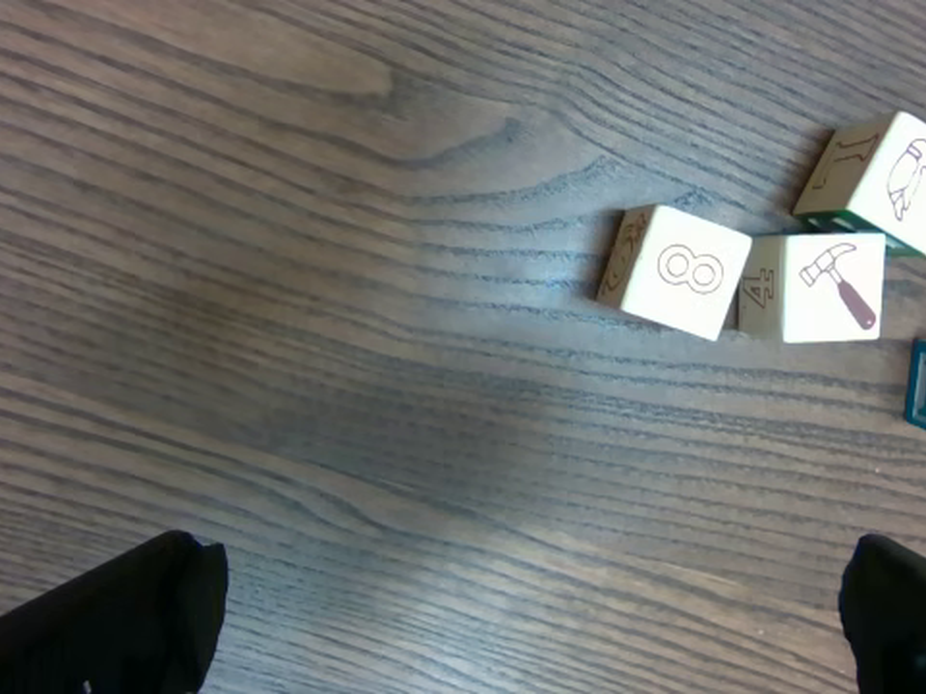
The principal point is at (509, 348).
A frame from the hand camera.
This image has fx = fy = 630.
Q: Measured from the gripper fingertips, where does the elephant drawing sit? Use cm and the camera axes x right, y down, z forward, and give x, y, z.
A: [11.7, -8.6, 8.0]
